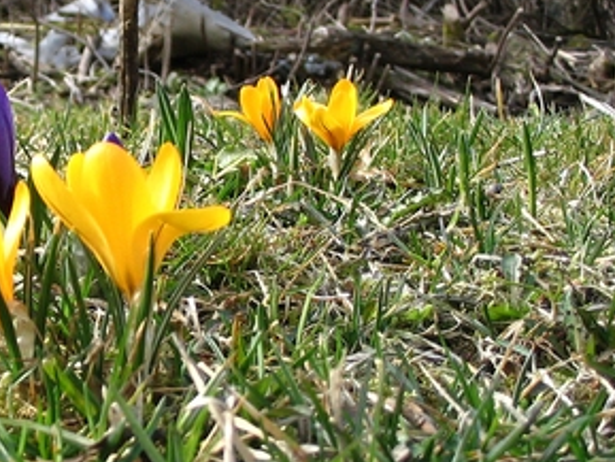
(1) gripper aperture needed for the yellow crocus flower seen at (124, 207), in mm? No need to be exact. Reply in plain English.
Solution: The estimated width of the yellow crocus flower seen at (124, 207) is 51 mm.
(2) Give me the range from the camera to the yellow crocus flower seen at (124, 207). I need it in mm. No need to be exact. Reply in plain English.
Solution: The yellow crocus flower seen at (124, 207) sits 406 mm from the camera.
